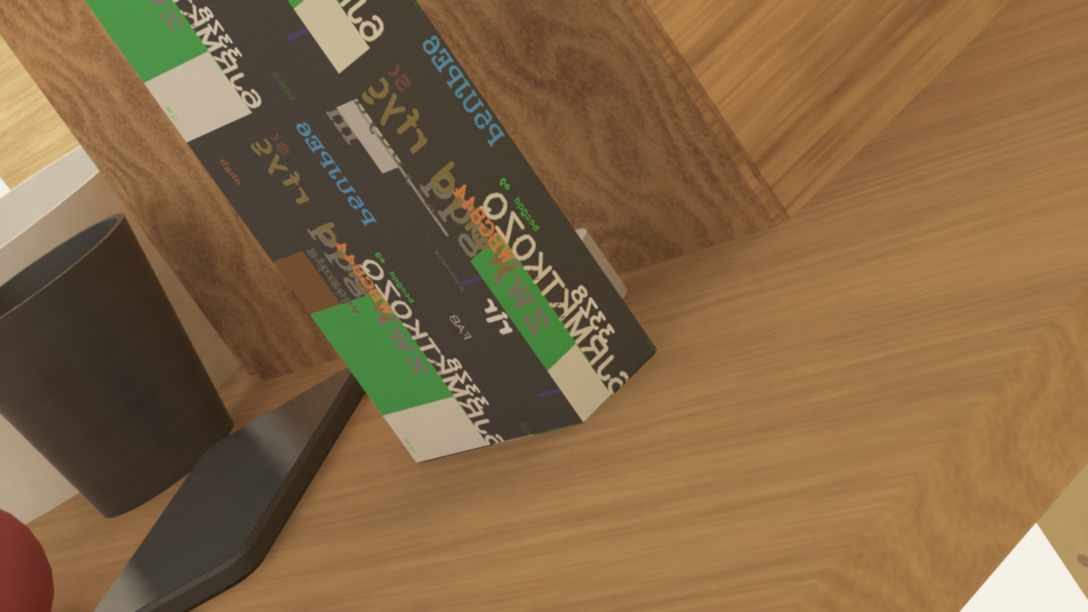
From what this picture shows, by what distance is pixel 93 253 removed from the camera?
1.10m

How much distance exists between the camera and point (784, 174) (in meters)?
0.92

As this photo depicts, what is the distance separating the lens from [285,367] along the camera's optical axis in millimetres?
1160

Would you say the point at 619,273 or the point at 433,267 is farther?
the point at 619,273

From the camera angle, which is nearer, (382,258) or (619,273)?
(382,258)

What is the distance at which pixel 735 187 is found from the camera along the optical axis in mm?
925

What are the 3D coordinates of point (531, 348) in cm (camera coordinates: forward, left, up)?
(85.9, 0.3, -1.2)

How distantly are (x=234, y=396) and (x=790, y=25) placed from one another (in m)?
0.34

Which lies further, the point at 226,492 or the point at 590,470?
the point at 226,492

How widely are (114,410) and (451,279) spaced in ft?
0.90

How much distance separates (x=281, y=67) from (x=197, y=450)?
29.4cm

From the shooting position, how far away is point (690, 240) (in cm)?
95.5

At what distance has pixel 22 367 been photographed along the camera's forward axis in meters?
1.09

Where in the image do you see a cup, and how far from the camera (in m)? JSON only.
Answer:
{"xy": [104, 371], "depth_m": 1.099}

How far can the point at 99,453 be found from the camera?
3.640 ft

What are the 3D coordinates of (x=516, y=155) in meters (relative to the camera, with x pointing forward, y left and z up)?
(0.867, 0.008, 0.042)

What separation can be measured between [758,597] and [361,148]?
0.23 meters

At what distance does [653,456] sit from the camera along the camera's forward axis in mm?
801
